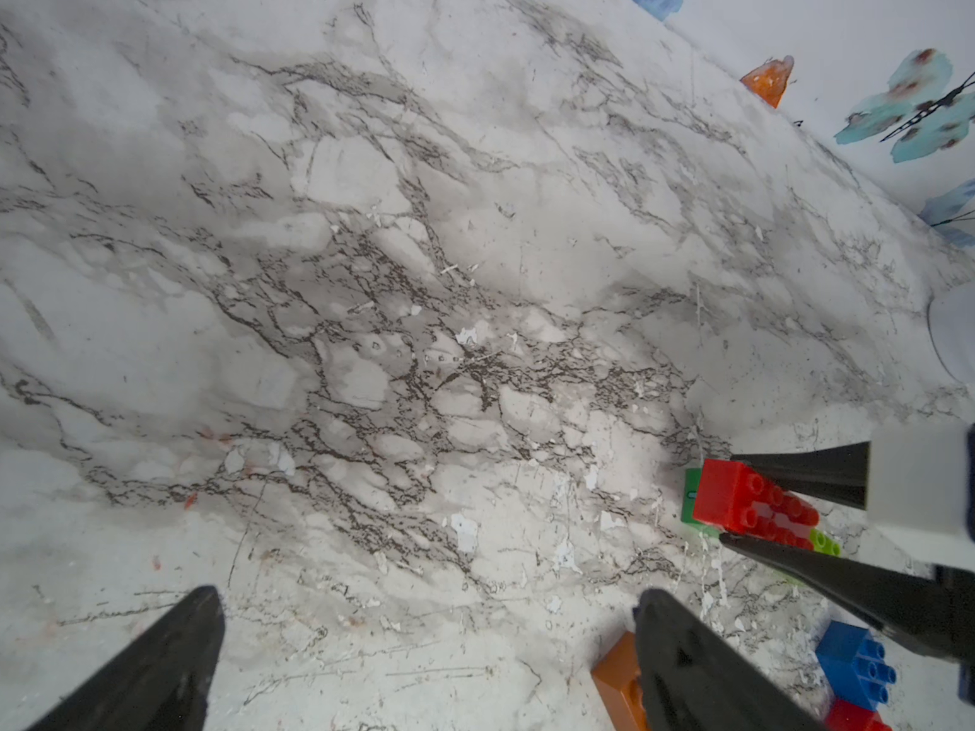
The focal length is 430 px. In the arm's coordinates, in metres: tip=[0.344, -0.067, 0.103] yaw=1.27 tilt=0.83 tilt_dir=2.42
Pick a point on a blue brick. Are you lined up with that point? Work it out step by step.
Blue brick: at (851, 655)
Where the gripper would land if lowered straight down: (333, 550)
Error right in the picture ≈ 0.320 m
Error up in the picture ≈ -0.070 m
Picture right, in the arm's axes = (cos(yaw), sin(yaw)) = (cos(1.27), sin(1.27)) = (0.296, 0.955)
Picture up, in the arm's axes = (-sin(yaw), cos(yaw)) = (-0.955, 0.296)
Move = error right * picture right + error up * picture up = 0.320 * (0.296, 0.955) + (-0.070) * (-0.955, 0.296) = (0.162, 0.285) m
New position = tip + move = (0.344, -0.067) + (0.162, 0.285) = (0.506, 0.218) m
Length of the move = sqrt(0.162^2 + 0.285^2) = 0.328 m
Lined up (within 0.02 m)? 0.328 >= 0.02, so no
